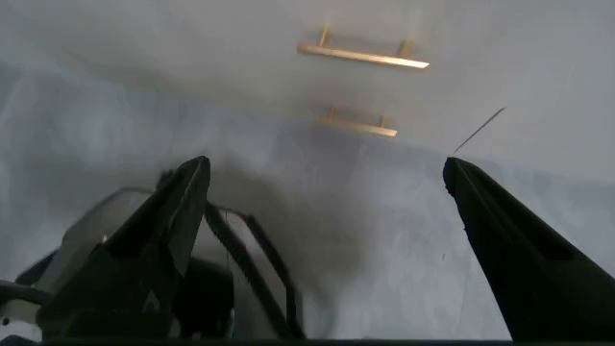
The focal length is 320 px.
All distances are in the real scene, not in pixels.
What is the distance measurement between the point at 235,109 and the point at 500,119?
556 mm

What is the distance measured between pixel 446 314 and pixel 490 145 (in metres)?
0.336

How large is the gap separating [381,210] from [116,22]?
0.554 metres

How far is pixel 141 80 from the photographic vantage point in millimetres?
639

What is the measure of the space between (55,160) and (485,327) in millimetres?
1081

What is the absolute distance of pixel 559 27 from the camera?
0.264 metres

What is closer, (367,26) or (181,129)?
(367,26)

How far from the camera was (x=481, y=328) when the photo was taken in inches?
23.55

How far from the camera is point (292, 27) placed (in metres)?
0.348

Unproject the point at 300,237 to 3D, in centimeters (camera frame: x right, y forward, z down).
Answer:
(-1.2, 69.0, 14.6)

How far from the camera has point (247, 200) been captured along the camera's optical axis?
711 mm

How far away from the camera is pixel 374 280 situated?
2.130 ft

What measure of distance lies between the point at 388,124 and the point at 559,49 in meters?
0.290

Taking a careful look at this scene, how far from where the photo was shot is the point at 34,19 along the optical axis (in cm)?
48.9

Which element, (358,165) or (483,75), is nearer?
(483,75)

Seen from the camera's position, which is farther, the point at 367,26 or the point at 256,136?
the point at 256,136

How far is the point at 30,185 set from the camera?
82.6 centimetres

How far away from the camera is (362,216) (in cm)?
66.4

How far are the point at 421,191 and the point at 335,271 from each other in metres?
0.245

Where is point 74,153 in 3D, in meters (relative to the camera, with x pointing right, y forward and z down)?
(-0.606, 0.822, -0.046)

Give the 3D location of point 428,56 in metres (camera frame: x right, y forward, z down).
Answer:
(0.133, 0.342, -0.125)
